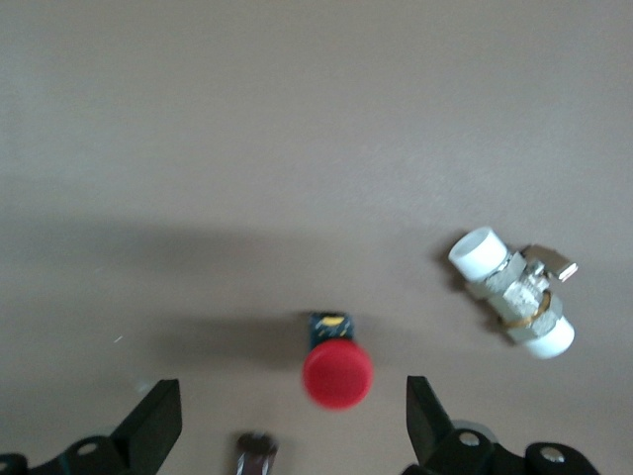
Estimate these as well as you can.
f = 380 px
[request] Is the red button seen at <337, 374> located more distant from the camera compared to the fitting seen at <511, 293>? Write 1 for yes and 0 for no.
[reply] 0
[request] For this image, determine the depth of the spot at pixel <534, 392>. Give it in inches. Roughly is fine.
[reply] 11
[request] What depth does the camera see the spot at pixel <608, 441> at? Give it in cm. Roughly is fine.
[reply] 30
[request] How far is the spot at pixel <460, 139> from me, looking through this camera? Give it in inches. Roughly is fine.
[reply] 11
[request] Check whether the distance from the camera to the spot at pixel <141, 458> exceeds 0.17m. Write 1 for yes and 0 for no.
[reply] 0
